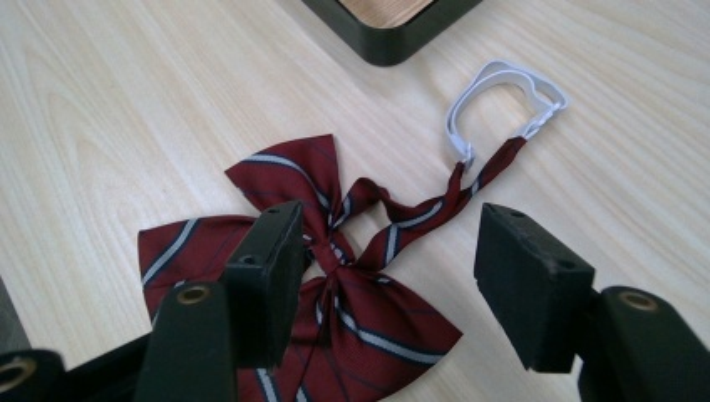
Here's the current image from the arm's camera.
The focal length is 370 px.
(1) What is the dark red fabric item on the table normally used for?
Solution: It is a bow tie, worn around the neck as part of an outfit or uniform.
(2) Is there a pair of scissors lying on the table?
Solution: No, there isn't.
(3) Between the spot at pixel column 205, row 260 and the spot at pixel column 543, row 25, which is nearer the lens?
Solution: The spot at pixel column 205, row 260
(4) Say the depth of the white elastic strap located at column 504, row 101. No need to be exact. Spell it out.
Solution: Twenty centimetres
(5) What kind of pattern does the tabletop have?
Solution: The tabletop has a pale wood-grain pattern.
